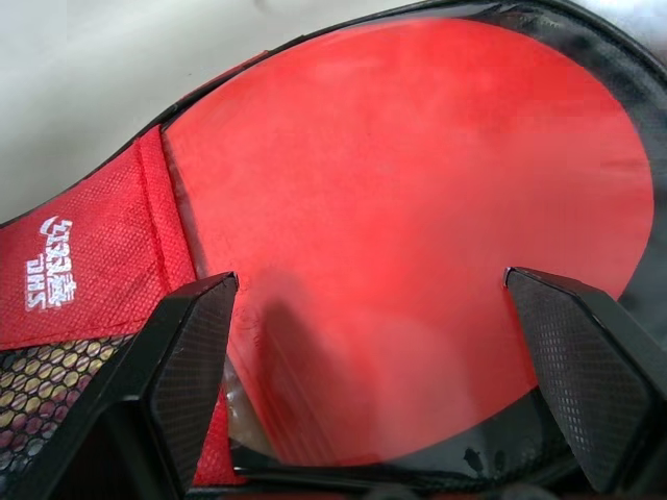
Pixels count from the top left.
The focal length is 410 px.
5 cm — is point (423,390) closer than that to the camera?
No.
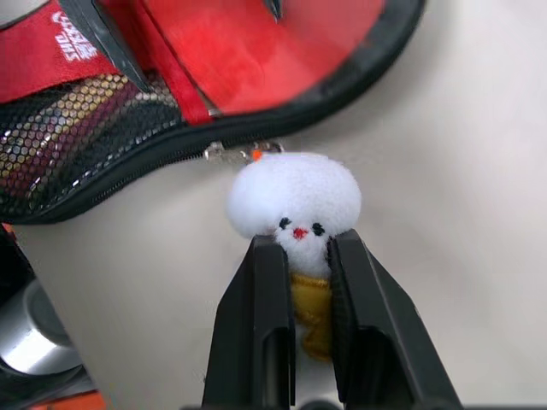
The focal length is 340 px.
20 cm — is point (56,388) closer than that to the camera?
No.
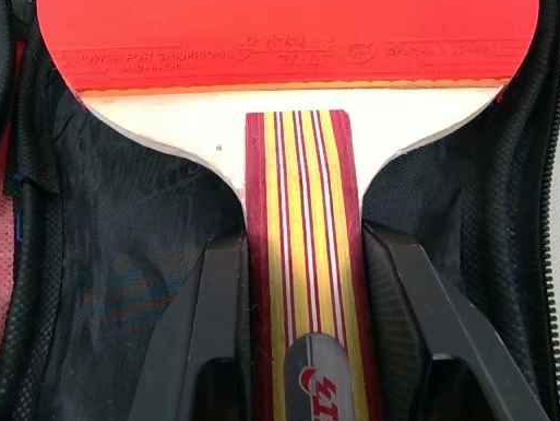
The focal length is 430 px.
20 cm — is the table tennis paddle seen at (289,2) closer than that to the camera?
Yes.
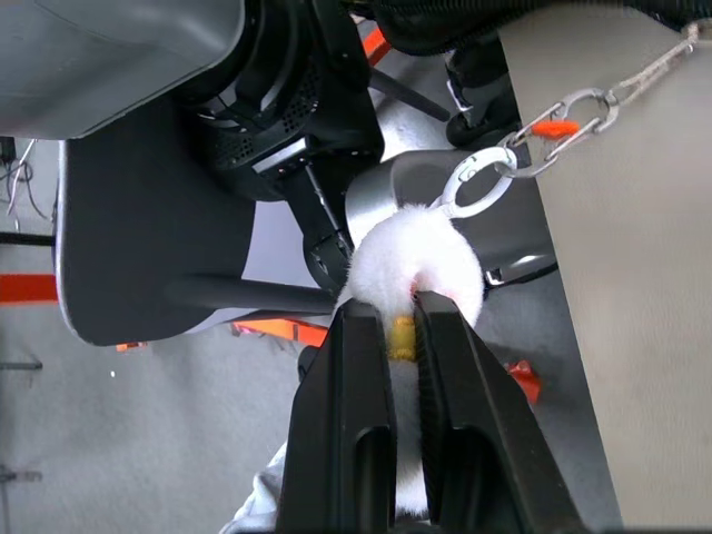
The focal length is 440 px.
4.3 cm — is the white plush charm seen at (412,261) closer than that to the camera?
No.
